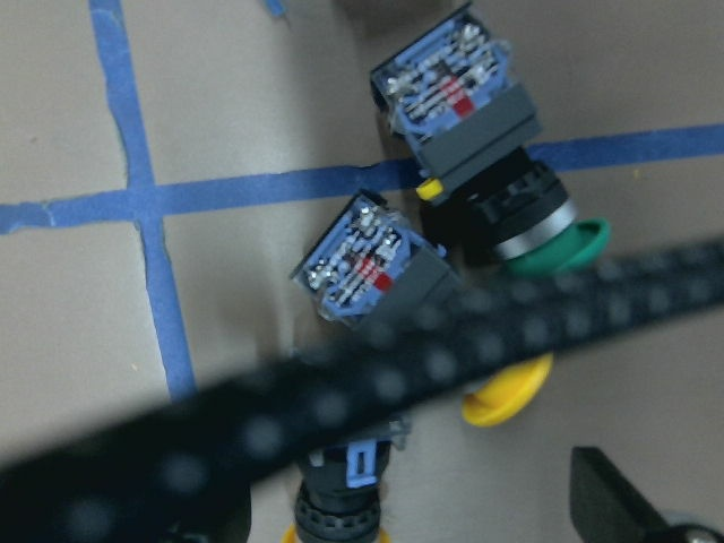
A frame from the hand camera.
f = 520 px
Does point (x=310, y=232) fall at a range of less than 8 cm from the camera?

No

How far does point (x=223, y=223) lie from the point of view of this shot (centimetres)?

17.1 cm or so.

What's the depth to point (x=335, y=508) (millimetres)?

Maybe 161 mm.

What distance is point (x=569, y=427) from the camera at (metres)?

0.192 m, roughly.

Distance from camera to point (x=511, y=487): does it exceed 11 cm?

Yes

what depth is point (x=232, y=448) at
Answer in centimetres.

Looks like 13.1 cm.

